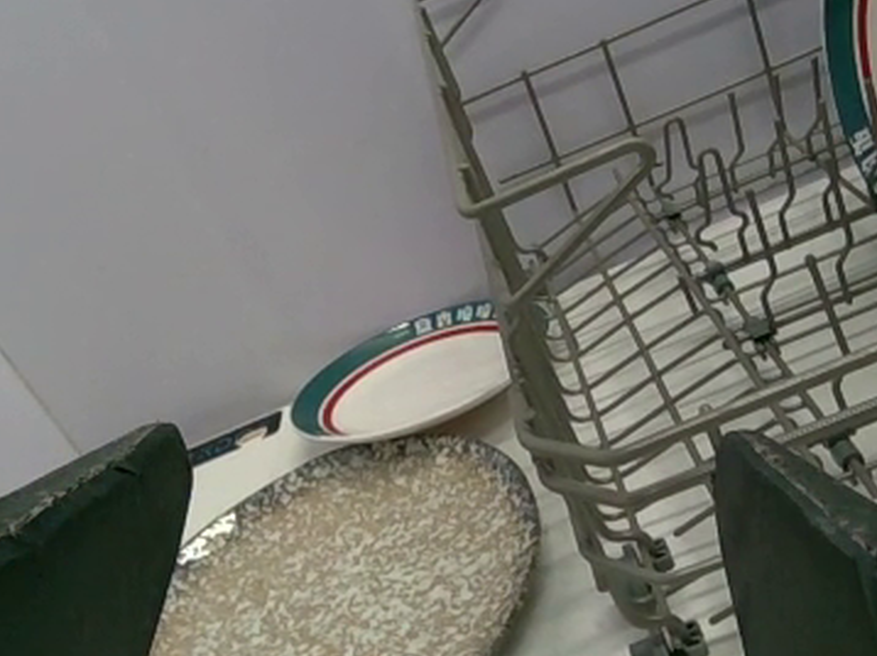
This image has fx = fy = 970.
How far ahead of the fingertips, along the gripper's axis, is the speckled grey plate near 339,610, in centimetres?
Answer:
14.0
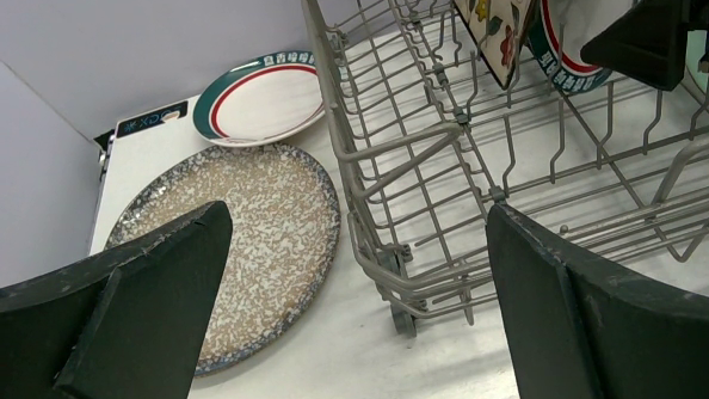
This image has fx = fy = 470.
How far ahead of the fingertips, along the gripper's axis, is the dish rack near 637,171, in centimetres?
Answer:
19.7
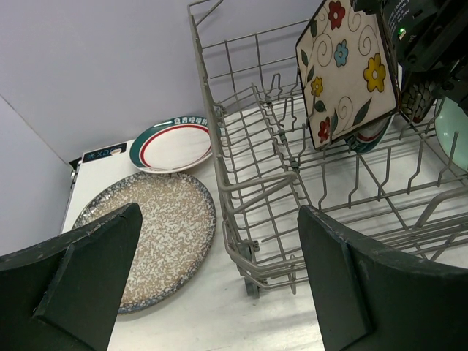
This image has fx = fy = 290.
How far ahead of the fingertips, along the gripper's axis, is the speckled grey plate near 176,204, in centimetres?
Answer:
21.5
